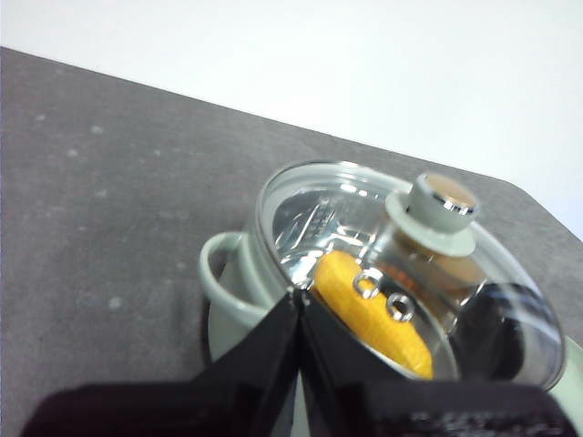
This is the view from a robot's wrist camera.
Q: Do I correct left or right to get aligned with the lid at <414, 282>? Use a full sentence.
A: The lateral correction needed for the lid at <414, 282> is to the right.
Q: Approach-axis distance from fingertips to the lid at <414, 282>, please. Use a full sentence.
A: The along-axis distance from the fingertips to the lid at <414, 282> works out to 236 mm.
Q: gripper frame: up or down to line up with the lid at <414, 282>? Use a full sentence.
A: To aim directly at the lid at <414, 282>, the end effector must shift, in its own frame, down.
